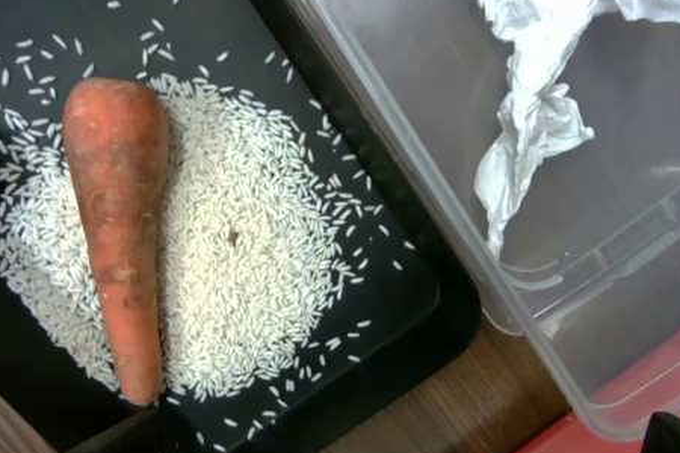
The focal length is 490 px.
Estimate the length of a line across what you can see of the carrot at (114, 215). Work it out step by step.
Real size ≈ 12.4 cm
Endpoints: (114, 80), (114, 366)
Apparent size = 366 - 80 = 286 px
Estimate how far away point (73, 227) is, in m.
0.22
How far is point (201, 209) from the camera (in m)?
0.23
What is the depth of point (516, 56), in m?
0.21
